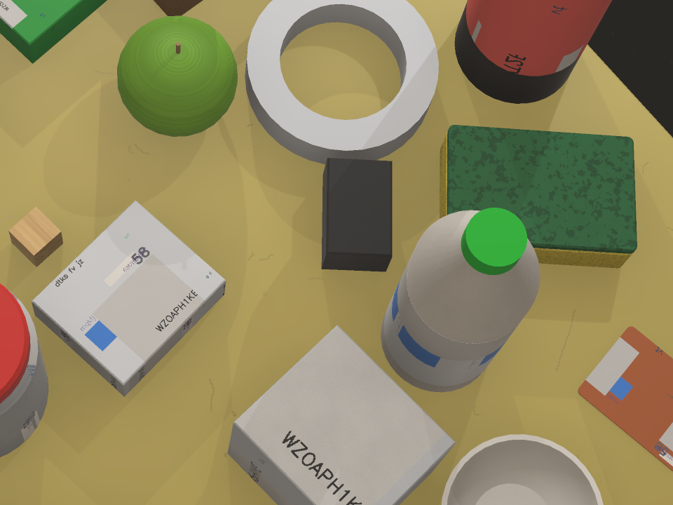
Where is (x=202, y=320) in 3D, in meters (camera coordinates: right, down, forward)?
(-0.077, 0.039, 0.923)

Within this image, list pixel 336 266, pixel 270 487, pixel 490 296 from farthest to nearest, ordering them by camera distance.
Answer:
1. pixel 336 266
2. pixel 270 487
3. pixel 490 296

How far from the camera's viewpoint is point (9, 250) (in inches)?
36.39

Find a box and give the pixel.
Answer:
[337, 433]

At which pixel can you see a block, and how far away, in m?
(36, 236), 0.907 m

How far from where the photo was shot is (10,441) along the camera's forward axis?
0.861 m

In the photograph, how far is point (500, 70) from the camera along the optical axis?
953 millimetres

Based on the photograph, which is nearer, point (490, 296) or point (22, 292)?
point (490, 296)

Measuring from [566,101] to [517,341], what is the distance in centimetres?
15.9

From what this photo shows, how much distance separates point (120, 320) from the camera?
2.915 ft

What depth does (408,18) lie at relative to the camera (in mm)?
972

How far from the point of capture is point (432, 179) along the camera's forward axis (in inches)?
38.03

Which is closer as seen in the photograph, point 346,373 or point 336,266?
point 346,373

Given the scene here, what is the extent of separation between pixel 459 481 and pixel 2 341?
263 mm

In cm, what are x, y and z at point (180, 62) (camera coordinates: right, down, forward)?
(-8.8, -10.6, 90.3)

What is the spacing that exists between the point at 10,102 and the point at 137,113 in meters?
0.087

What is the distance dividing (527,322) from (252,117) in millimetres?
205

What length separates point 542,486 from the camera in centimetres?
90.5

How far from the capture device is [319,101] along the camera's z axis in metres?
0.975
